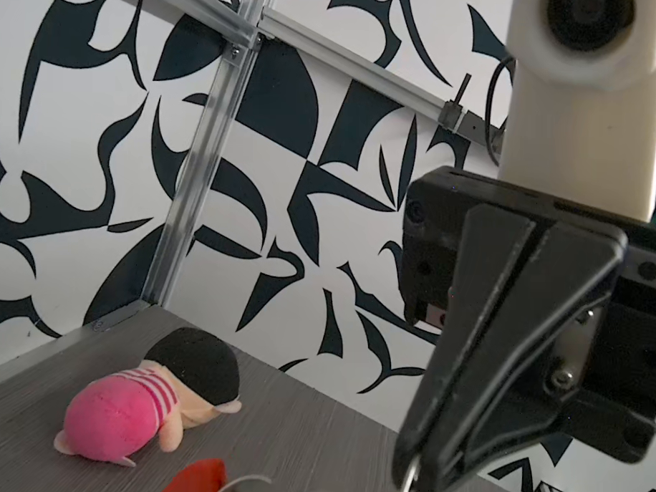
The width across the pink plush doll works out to 9.0 cm.
